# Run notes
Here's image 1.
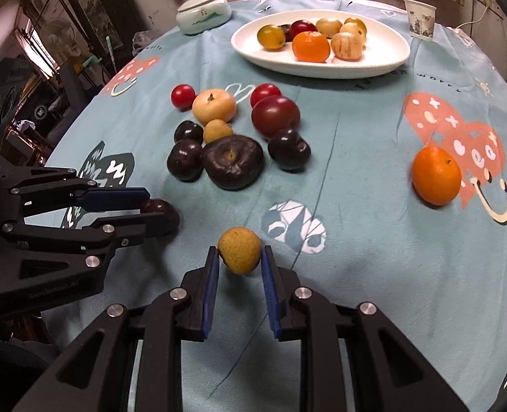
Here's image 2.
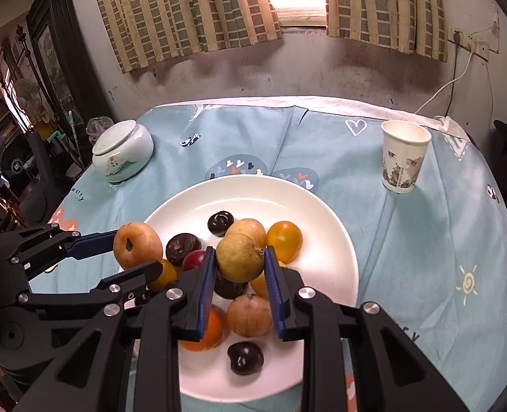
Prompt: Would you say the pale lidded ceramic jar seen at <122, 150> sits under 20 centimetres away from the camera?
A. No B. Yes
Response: A. No

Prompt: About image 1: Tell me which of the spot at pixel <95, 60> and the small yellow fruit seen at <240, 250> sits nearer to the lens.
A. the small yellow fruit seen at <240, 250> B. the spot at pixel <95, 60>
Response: A. the small yellow fruit seen at <240, 250>

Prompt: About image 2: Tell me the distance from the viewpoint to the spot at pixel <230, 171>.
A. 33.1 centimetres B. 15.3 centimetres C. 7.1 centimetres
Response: A. 33.1 centimetres

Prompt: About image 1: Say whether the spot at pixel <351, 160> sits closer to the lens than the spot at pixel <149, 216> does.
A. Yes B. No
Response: B. No

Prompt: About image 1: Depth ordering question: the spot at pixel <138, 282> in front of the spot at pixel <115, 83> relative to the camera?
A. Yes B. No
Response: A. Yes

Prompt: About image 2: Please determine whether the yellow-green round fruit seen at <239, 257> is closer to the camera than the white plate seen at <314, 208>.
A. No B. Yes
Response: B. Yes

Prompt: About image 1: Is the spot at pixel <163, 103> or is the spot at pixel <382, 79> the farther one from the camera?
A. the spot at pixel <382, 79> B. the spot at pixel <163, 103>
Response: B. the spot at pixel <163, 103>

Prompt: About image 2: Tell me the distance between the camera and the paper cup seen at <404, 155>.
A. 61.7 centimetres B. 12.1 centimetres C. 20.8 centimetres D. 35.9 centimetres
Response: C. 20.8 centimetres

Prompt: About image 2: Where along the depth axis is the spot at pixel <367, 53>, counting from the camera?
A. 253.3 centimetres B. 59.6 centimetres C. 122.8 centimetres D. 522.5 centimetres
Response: B. 59.6 centimetres

